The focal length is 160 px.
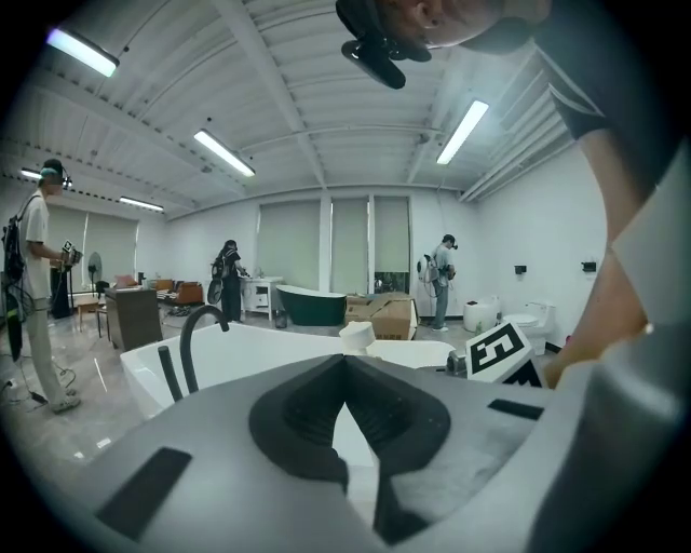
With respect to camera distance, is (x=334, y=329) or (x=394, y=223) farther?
(x=394, y=223)

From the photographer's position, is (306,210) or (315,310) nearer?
(315,310)

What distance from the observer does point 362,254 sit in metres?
3.49

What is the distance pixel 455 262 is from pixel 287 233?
377.9 cm

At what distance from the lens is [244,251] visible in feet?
11.96

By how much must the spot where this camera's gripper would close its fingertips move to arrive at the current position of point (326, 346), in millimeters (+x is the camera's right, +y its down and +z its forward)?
(-102, 340, 769)

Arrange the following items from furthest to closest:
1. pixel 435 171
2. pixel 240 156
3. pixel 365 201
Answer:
pixel 365 201
pixel 435 171
pixel 240 156

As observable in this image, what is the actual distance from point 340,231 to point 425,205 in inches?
76.87

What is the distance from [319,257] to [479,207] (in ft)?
12.71

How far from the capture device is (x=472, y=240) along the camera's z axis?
9.902 feet

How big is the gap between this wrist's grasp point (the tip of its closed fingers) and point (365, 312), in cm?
189.2

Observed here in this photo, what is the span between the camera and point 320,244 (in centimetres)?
349.2

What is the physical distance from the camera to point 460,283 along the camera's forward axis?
3073 mm

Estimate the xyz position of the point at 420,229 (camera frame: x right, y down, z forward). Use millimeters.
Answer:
(1621, -988, 3181)

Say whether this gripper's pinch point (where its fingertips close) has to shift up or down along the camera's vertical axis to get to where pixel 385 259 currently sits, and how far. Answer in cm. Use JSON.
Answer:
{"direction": "up", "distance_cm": 41.2}

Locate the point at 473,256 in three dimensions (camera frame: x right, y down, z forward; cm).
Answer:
(284.6, -43.8, 302.1)

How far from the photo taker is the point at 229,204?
3.68 metres

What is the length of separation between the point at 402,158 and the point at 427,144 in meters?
0.78

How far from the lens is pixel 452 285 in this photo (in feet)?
10.17

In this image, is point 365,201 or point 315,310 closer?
point 315,310

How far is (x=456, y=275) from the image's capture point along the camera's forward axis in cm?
308.7

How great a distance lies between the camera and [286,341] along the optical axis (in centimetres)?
90.4

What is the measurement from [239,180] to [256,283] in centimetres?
234.4

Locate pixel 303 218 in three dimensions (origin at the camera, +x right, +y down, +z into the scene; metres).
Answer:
(-0.903, -1.330, 3.590)

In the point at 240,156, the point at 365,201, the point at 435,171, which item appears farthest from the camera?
the point at 365,201

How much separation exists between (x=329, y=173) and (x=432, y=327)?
3.67 m

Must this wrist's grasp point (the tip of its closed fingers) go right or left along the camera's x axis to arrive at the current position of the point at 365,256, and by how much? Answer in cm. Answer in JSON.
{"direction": "right", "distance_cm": 47.0}
